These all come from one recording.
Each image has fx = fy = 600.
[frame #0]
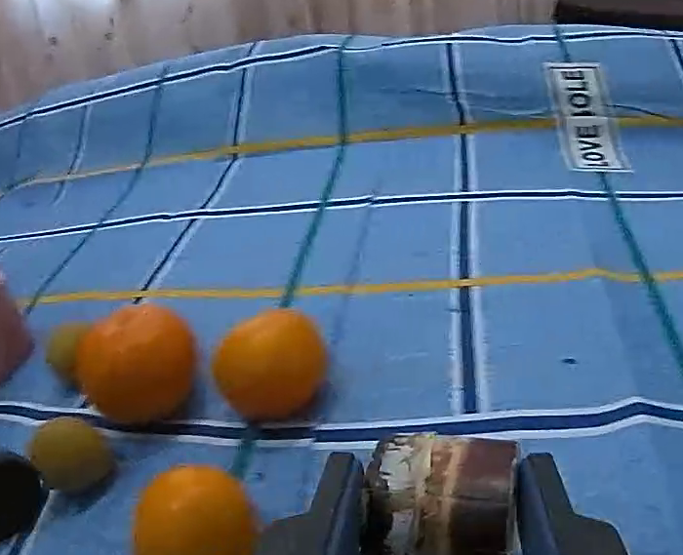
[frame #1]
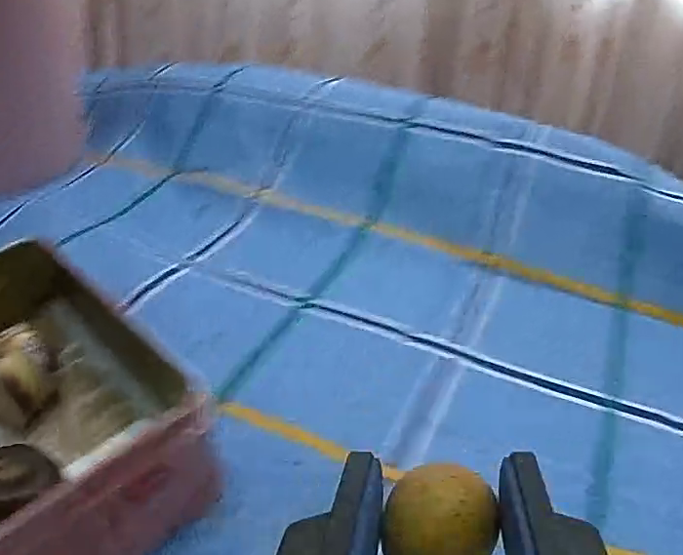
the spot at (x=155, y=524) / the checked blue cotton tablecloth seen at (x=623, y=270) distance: 267 millimetres
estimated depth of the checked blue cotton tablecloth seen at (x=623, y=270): 306 millimetres
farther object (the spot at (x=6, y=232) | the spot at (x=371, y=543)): The spot at (x=6, y=232)
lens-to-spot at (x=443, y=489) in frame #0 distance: 108 millimetres
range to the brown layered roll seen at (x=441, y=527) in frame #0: 105 millimetres
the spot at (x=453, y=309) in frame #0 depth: 229 millimetres
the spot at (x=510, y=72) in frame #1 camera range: 1387 millimetres
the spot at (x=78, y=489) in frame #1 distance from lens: 152 millimetres
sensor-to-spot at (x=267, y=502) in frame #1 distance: 201 millimetres
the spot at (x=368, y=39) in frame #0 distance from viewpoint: 416 millimetres
